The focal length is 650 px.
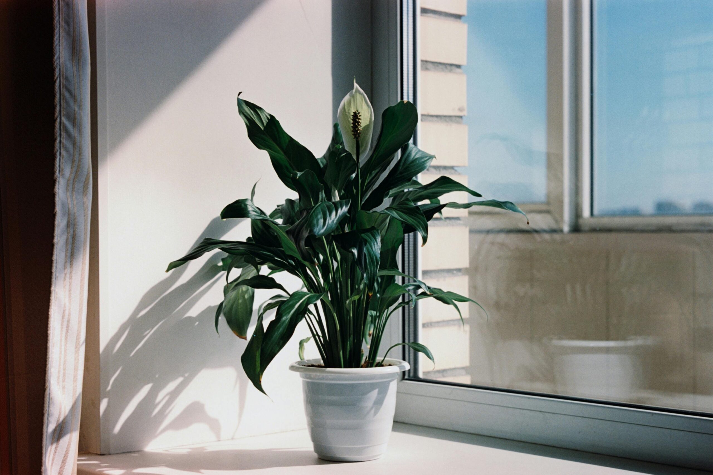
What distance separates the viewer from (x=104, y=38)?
4.33ft

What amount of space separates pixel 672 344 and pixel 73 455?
112cm

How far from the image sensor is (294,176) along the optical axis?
3.96 ft

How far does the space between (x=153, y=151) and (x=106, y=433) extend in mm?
582

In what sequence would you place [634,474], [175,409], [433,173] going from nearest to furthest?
[634,474], [175,409], [433,173]

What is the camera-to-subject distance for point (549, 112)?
4.71 ft

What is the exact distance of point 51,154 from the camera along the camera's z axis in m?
1.16

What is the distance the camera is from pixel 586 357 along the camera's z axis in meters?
1.37

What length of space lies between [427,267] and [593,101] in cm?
57

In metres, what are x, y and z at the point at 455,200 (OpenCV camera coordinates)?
(0.24, -0.09, 1.59)

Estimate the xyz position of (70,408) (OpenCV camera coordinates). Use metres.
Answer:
(-0.50, 0.30, 1.13)

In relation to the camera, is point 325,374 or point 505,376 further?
point 505,376

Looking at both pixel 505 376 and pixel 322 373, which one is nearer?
pixel 322 373

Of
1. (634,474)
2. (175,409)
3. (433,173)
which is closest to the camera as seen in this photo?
(634,474)

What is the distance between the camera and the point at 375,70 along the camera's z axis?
5.74 ft

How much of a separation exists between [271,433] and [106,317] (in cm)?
48

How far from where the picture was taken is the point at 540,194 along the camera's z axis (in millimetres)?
1446

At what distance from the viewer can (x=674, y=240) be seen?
1.25 meters

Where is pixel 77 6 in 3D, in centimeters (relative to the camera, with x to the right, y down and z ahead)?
(-50, -41, 116)

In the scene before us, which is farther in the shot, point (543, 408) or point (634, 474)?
point (543, 408)

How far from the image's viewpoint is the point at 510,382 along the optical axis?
4.86 ft

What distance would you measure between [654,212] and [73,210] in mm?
1086

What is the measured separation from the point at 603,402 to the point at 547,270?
30 centimetres
